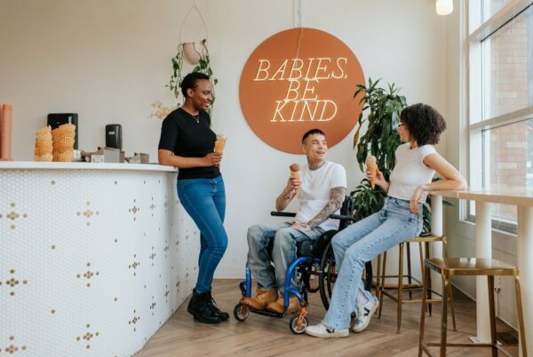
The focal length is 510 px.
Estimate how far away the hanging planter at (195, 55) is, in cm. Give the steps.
Opposite edges: (182, 51), (206, 51)
Physical span: about 21.8 cm
Apparent span = 206 - 182 = 24 px
Distance from the camera = focal length * physical span / apparent span = 510 * 21.8 / 24 = 463.2 cm
